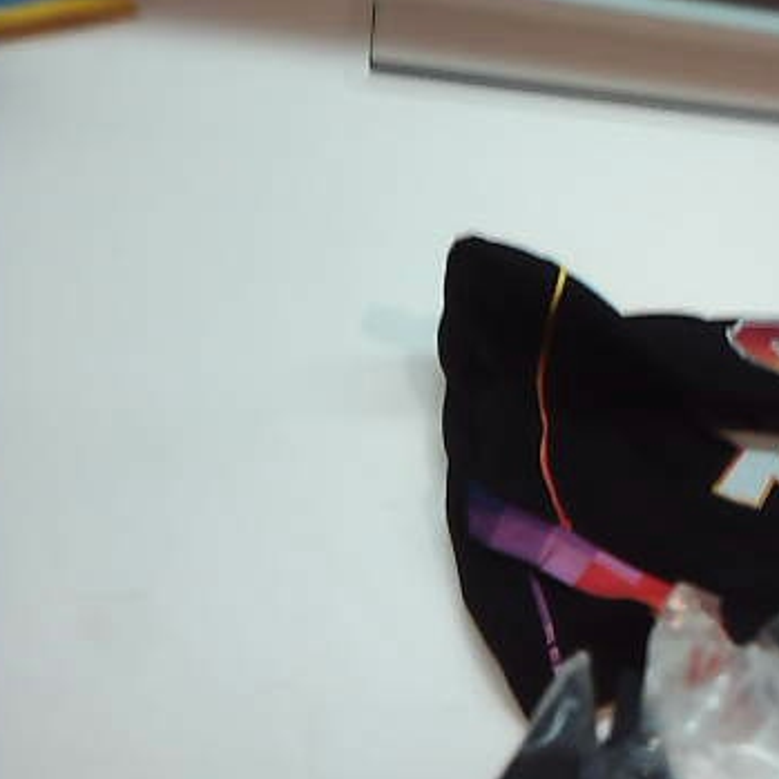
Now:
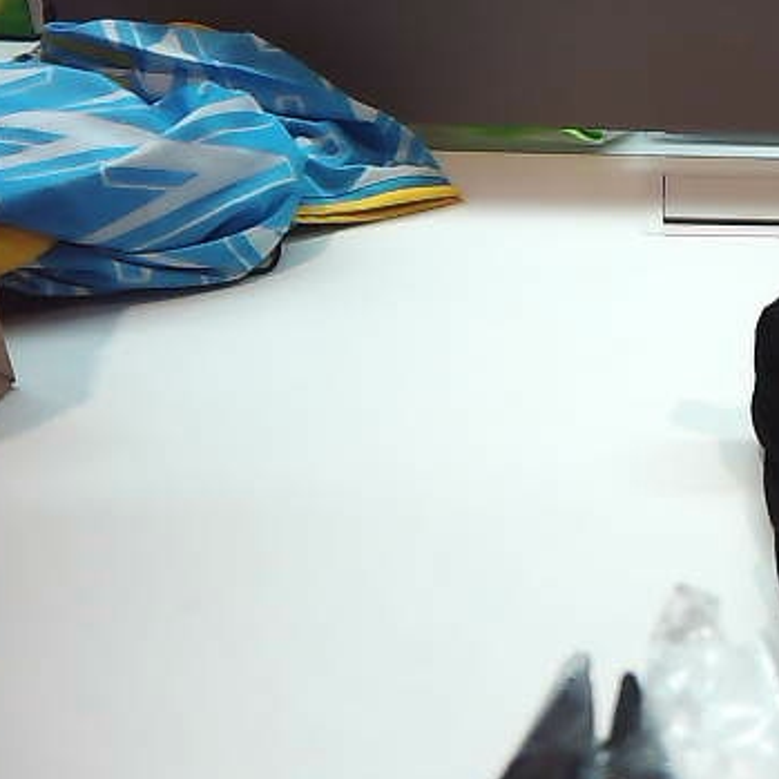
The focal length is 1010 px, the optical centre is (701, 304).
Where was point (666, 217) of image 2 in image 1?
[373, 61]
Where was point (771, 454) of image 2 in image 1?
[451, 384]
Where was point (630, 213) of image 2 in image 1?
[333, 50]
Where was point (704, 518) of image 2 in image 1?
[383, 443]
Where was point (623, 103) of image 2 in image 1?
out of view
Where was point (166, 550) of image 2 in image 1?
out of view
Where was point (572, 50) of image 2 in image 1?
out of view
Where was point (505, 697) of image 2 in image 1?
[180, 635]
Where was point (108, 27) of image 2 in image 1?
out of view
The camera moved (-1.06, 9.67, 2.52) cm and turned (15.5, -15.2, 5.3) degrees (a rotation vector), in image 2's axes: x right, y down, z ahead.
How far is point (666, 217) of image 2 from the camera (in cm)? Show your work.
Same point in image 1: (373, 61)
Lens distortion: small
Without the rotation = (373, 61) rotated by (-15.5, 15.2, -5.3) degrees = (650, 362)
Disparity in y = 362 − 217 = 145 px
Pixels from centre = 362 − 304 = 58 px
Depth = (focal length × move down − pixels from centre × move ahead) ÷ disparity = (1010 × 9.67 − 58 × 2.52) ÷ 145 = (9766.7 − 146.16) ÷ 145 = 9620.54 ÷ 145 = 66.3 cm
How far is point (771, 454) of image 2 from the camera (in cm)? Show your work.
Same point in image 1: (451, 384)
Lens distortion: small
Without the rotation = (451, 384) rotated by (-15.5, 15.2, -5.3) degrees = (740, 678)
Disparity in y = 678 − 454 = 224 px
Pixels from centre = 678 − 304 = 374 px
Depth = (focal length × move down − pixels from centre × move ahead) ÷ disparity = (1010 × 9.67 − 374 × 2.52) ÷ 224 = (9766.7 − 942.48) ÷ 224 = 8824.22 ÷ 224 = 39.4 cm
